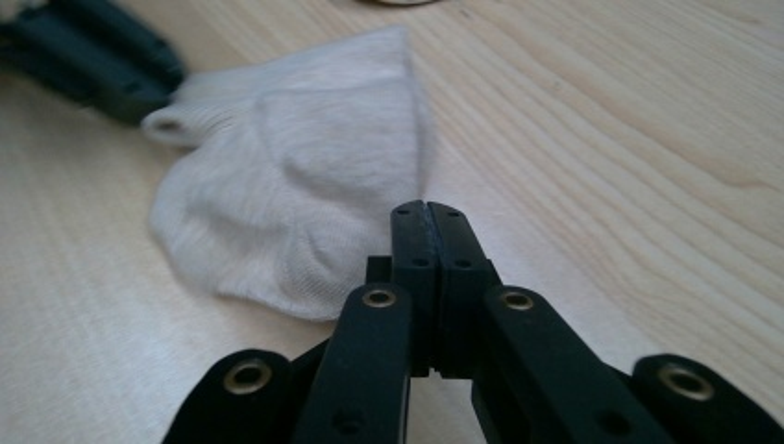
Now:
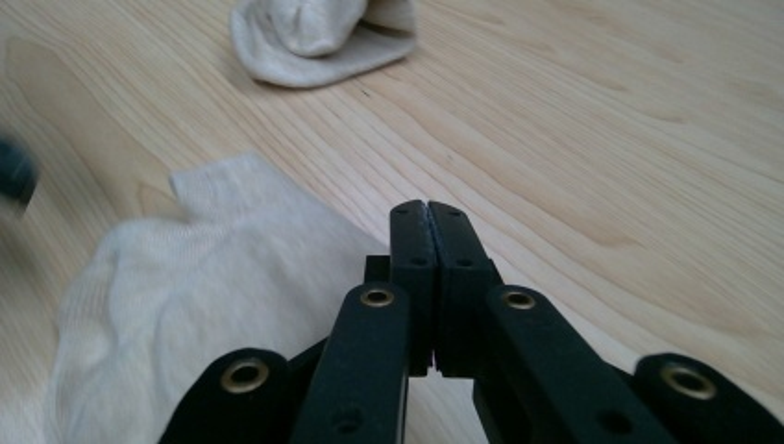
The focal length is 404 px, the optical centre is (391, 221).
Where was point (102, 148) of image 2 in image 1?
[201, 53]
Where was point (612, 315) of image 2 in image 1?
[741, 258]
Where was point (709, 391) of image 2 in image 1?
on the gripper
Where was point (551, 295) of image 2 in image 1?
[671, 234]
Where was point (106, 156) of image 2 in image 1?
[205, 60]
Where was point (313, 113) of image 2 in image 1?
[410, 31]
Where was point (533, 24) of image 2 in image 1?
out of view
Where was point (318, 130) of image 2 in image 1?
[416, 48]
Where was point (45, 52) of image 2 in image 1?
out of view
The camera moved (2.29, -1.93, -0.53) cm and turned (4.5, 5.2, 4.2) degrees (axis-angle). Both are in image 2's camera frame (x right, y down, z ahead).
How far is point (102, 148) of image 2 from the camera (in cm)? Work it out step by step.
Same point in image 1: (201, 53)
Lens distortion: small
Without the rotation = (201, 53) rotated by (-4.5, -5.2, -4.2) degrees = (149, 98)
Parallax in y = 98 − 148 = -50 px
Pixels from centre = 98 − 221 = -123 px
Depth = (focal length × move down − pixels from centre × move ahead) ÷ parallax = (404 × (-1.93) − (-123) × (-0.53)) ÷ (-50) = (-779.72 − 65.19) ÷ (-50) = -844.91 ÷ (-50) = 16.9 cm
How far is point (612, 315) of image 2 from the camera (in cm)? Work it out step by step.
Same point in image 1: (741, 258)
Lens distortion: small
Without the rotation = (741, 258) rotated by (-4.5, -5.2, -4.2) degrees = (686, 264)
Parallax in x = 686 − 612 = 74 px
Pixels from centre = 686 − 391 = 295 px
Depth = (focal length × move right − pixels from centre × move ahead) ÷ parallax = (404 × 2.29 − 295 × (-0.53)) ÷ 74 = (925.16 − (-156.35)) ÷ 74 = 1081.51 ÷ 74 = 14.6 cm
